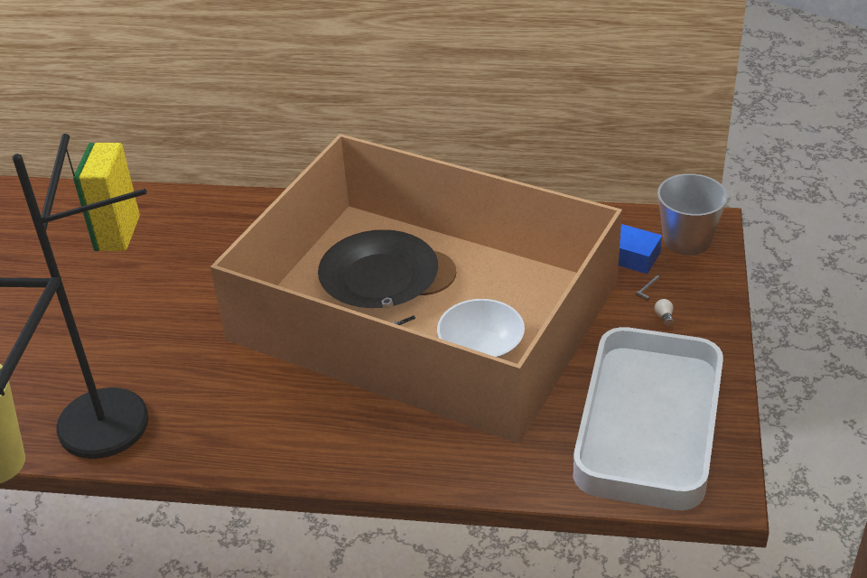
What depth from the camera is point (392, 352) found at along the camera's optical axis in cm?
141.1

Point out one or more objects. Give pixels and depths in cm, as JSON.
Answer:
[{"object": "bulb", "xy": [665, 311], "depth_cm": 153.1}, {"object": "plate", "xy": [377, 268], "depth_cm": 162.6}]

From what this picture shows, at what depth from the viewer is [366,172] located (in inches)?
66.27

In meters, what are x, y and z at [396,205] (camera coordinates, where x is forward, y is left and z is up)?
(1.696, 0.051, 0.113)

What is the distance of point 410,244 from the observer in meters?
1.646

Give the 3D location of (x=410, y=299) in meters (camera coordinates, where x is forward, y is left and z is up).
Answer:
(1.558, 0.029, -0.013)

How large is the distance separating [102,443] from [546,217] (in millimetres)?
605

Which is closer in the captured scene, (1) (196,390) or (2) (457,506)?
(2) (457,506)

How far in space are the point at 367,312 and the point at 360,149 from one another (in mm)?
232

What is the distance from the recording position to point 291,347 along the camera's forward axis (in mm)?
1497

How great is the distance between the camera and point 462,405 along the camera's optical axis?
1411mm

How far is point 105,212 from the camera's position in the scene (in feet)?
4.548

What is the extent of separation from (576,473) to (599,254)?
0.280 meters

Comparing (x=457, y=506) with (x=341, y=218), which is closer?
(x=457, y=506)

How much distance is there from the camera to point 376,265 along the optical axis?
1.632 metres

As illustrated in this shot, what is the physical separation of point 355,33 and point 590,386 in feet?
2.722

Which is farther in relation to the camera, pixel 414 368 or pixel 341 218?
pixel 341 218

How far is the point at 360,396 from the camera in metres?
1.472
